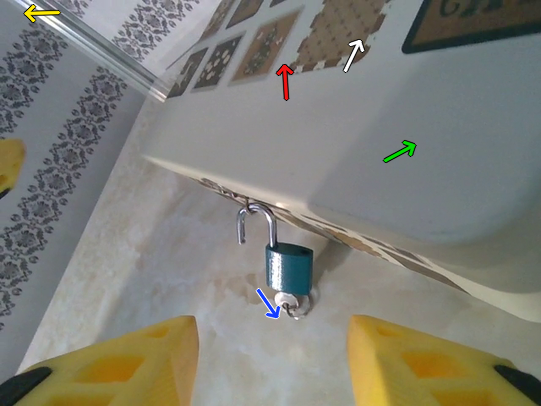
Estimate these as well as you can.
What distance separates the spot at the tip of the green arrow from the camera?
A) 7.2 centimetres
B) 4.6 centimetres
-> A
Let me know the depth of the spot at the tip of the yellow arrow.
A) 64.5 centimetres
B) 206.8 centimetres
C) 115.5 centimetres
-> A
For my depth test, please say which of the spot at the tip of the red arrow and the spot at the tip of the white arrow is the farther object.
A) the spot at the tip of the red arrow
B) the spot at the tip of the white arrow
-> A
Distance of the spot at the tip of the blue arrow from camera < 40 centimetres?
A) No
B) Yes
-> B
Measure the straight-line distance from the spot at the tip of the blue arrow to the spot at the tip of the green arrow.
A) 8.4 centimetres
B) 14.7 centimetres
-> B
